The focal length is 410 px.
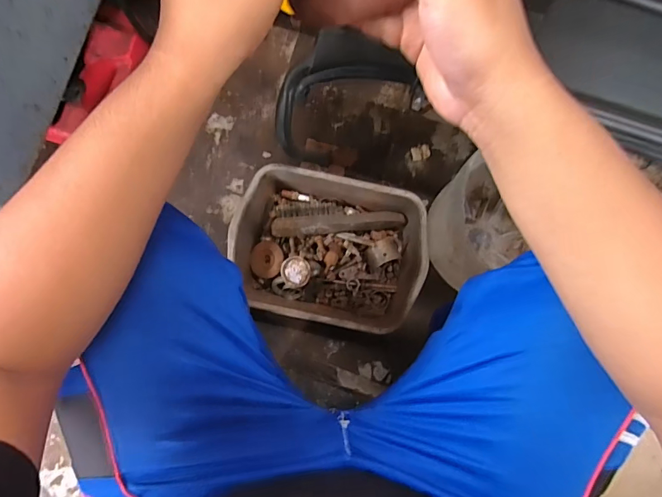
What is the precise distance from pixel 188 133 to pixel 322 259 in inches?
20.19

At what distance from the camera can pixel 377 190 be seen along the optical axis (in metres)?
0.753

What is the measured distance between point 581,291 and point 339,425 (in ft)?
0.897

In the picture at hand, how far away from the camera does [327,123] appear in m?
0.878

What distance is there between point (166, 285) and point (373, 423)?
0.825 ft

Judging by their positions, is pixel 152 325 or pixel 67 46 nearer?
pixel 152 325

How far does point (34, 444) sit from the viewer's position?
0.888 ft

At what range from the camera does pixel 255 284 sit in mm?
814

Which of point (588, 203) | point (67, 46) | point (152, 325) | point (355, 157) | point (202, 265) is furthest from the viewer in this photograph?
point (355, 157)

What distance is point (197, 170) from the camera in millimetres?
861

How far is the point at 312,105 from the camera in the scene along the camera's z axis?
884 mm

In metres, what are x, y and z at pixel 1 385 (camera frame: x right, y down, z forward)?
(-0.200, 0.083, 0.251)

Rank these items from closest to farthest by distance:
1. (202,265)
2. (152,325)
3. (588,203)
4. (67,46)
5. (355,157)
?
(588,203)
(152,325)
(202,265)
(67,46)
(355,157)

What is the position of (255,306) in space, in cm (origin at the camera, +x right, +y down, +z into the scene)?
(-12.8, 9.9, 70.8)

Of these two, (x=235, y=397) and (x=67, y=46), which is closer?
(x=235, y=397)

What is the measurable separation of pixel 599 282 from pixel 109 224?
1.024 feet

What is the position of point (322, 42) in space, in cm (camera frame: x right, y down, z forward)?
(-1.2, -28.2, 56.6)

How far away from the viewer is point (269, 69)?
883 millimetres

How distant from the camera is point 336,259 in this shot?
771 millimetres

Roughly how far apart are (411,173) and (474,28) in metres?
0.641

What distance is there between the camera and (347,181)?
744 millimetres

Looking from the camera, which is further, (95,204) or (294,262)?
(294,262)

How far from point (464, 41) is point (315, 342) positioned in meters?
0.680
